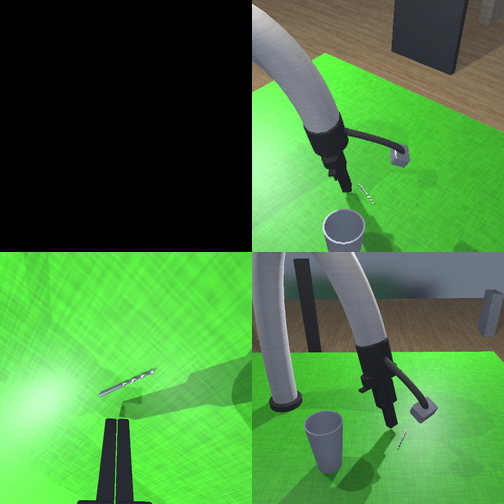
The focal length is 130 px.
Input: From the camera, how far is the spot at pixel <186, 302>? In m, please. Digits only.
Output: 0.100
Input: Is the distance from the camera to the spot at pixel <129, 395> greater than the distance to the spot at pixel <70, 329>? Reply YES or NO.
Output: YES
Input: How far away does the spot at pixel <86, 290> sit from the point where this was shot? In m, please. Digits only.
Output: 0.101
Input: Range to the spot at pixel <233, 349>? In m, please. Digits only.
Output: 0.112
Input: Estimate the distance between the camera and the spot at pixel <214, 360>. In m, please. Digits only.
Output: 0.117
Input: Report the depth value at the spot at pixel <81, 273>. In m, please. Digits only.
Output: 0.096
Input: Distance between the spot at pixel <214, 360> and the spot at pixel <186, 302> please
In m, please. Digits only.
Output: 0.055
